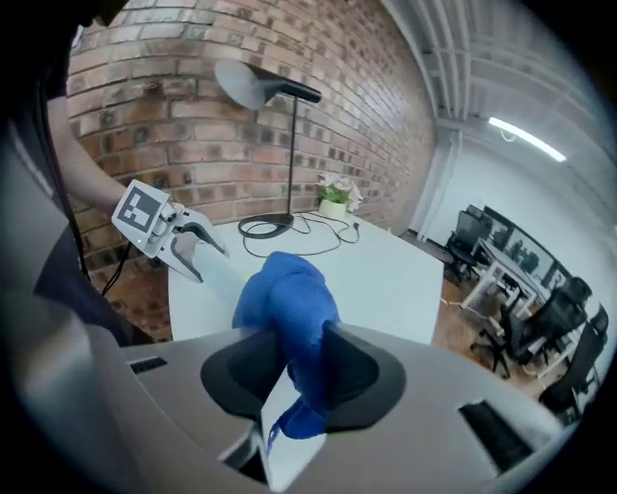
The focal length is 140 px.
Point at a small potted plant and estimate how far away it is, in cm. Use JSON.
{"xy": [339, 196], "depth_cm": 61.8}
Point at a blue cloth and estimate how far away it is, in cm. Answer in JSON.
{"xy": [285, 299], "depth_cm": 9.4}
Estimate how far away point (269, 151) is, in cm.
43.6
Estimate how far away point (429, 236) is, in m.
2.739
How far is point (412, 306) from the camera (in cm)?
27.5
